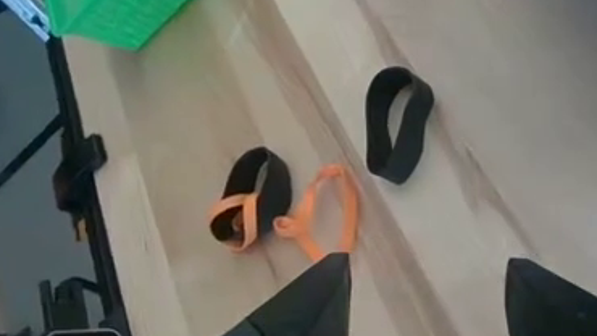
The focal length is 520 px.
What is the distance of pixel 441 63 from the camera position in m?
0.252

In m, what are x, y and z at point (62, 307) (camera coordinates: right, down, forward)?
(-0.137, 0.082, 0.329)

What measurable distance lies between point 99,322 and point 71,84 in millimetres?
213

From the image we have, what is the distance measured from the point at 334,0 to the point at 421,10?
0.194 ft

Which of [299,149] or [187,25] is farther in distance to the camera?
[187,25]

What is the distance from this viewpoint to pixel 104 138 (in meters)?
0.410

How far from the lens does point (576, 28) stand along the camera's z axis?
215 millimetres

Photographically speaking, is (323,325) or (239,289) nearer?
(323,325)

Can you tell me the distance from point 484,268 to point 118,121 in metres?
0.291

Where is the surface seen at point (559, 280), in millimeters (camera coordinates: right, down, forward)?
(46, 20, 85)

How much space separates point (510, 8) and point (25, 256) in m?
2.196

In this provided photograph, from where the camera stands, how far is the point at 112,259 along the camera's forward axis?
36.7 cm

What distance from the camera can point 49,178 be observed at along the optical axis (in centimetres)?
214.4

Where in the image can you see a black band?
(397,123)

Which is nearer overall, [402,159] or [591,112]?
[591,112]

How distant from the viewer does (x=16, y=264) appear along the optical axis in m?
2.122

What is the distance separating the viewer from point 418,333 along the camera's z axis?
0.223 metres

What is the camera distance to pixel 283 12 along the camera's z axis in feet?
1.082
